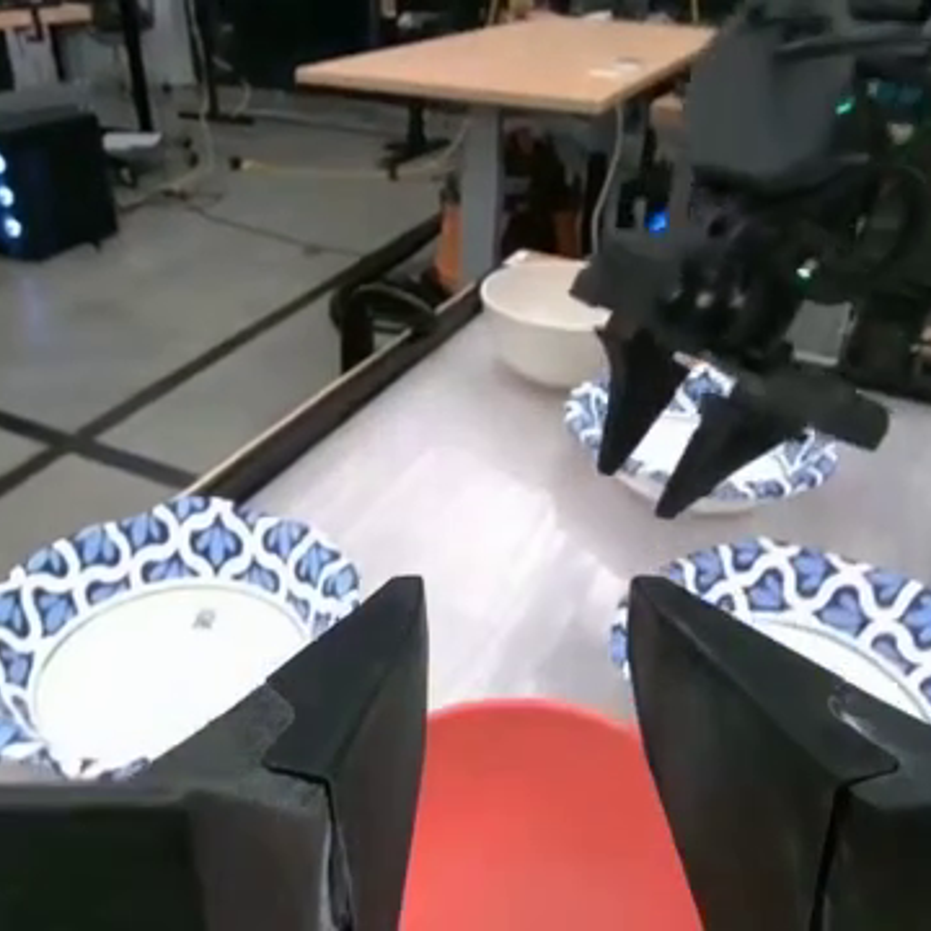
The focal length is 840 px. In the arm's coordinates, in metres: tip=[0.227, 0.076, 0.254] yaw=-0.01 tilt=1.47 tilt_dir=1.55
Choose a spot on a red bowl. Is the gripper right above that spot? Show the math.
Red bowl: at (521, 802)
Where the gripper would land: below the picture
Error right in the picture ≈ 0.022 m
Error up in the picture ≈ 0.128 m
Picture right, in the arm's axes = (cos(yaw), sin(yaw)) = (cos(-0.01), sin(-0.01)) = (1.000, -0.010)
Picture up, in the arm's axes = (-sin(yaw), cos(yaw)) = (0.010, 1.000)
Move = error right * picture right + error up * picture up = 0.022 * (1.000, -0.010) + 0.128 * (0.010, 1.000) = (0.023, 0.128) m
New position = tip + move = (0.227, 0.076) + (0.023, 0.128) = (0.250, 0.204) m
Length of the move = sqrt(0.023^2 + 0.128^2) = 0.130 m
Lined up (within 0.02 m)? 0.130 >= 0.02, so no
